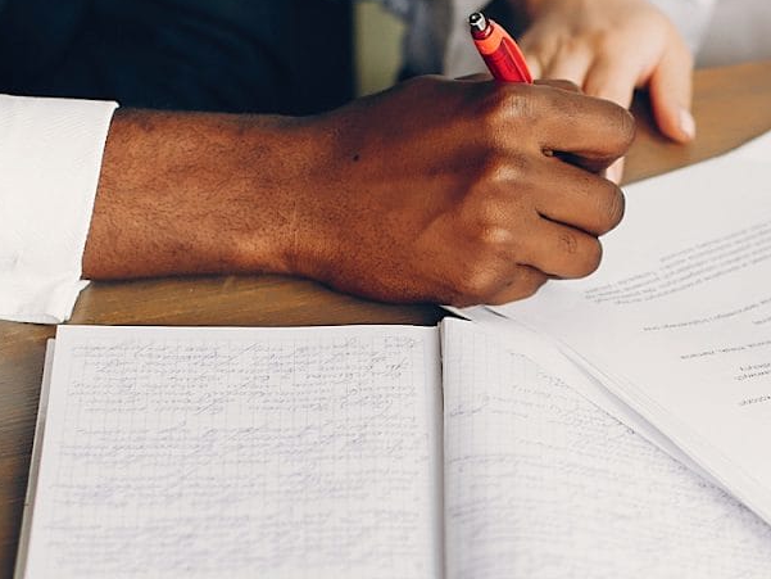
The z-distance from the camera to point (270, 340) is 80.1 cm.
The distance between the camera and the handwritten notebook page @ (234, 516) comes out to 71.5 cm.
The estimated depth of the open notebook from the camera is 71.4 cm.
From the lens, point (281, 439) is about 75.0 cm away.
The range from the camera to point (565, 416) is 76.0 cm.
The handwritten notebook page @ (234, 516) and the open notebook @ (391, 530) sit about 5.6 cm from each other.
The camera is separated from point (309, 444) by 74.8 cm.
